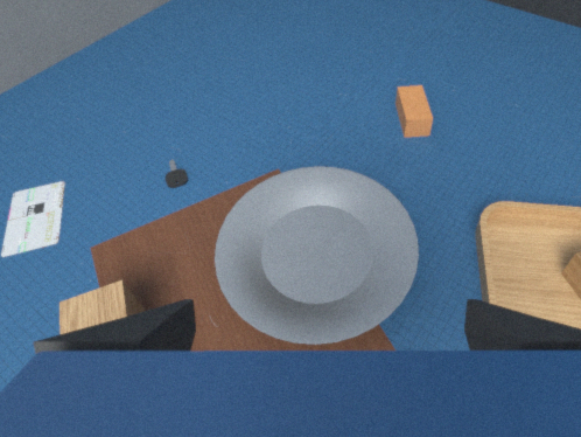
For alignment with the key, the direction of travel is left.
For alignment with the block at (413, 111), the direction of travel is right.
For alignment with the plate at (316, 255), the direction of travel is left.
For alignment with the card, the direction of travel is left.
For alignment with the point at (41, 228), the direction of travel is left.
